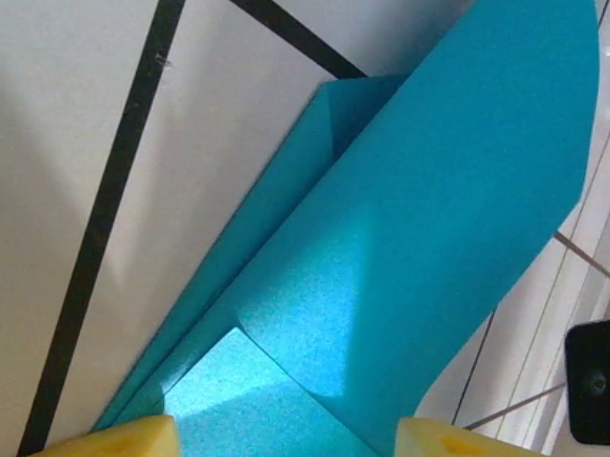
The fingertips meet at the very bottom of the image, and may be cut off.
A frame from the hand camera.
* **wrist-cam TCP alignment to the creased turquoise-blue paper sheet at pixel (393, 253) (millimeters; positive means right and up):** [21, 21]
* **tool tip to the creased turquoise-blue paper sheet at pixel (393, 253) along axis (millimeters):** 27
